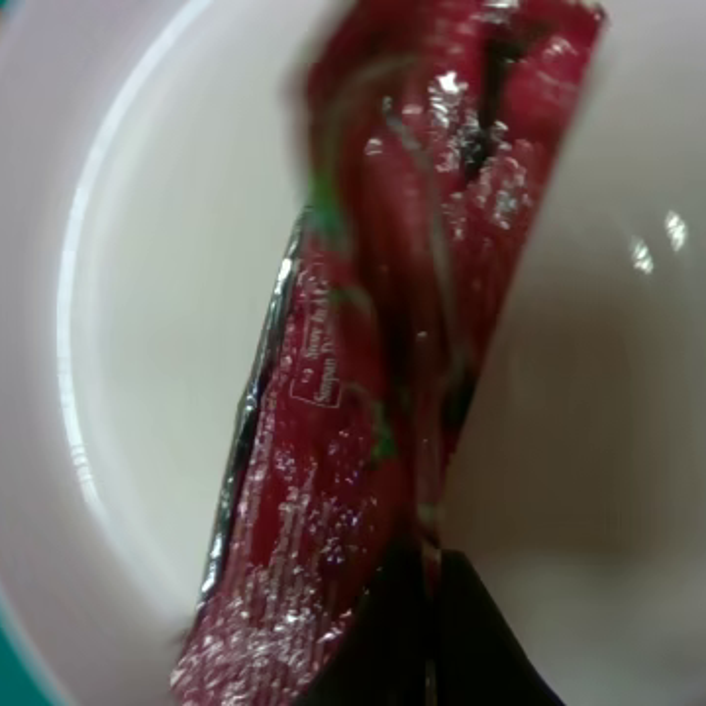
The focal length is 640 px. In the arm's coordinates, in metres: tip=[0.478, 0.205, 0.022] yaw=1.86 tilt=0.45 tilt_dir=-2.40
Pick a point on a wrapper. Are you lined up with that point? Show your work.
Wrapper: pixel (444, 79)
Going straight down, the gripper lands at: (456, 528)
Gap right in the picture ≈ -0.002 m
Gap up in the picture ≈ 0.082 m
Picture right, in the arm's axes = (cos(yaw), sin(yaw)) = (cos(1.86), sin(1.86)) = (-0.285, 0.958)
Picture up, in the arm's axes = (-sin(yaw), cos(yaw)) = (-0.958, -0.285)
Move = gap right × picture right + gap up × picture up = -0.002 × (-0.285, 0.958) + 0.082 × (-0.958, -0.285) = (-0.078, -0.025) m
Goal = tip + move = (0.478, 0.205) + (-0.078, -0.025) = (0.400, 0.180) m
Length of the move = √((-0.078)² + (-0.025)²) = 0.082 m
Lined up (within 0.02 m)? 0.082 ≥ 0.02, so no
